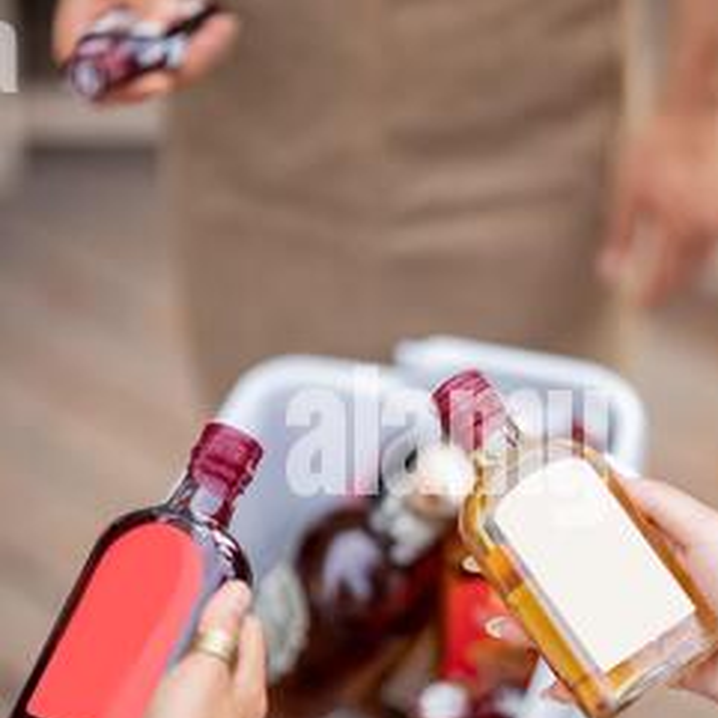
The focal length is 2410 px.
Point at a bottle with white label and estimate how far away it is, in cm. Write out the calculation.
Pixel: (573, 558)
Opposite edges: (448, 382), (662, 680)
Apparent size = √((662 - 448)² + (680 - 382)²) = 367 px
True size ≈ 15.7 cm
Distance from the camera = focal length × true size / apparent size = 2410 × 15.7 / 367 = 103.1 cm
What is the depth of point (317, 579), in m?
1.387
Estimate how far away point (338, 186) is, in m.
1.735
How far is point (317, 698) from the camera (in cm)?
132.0
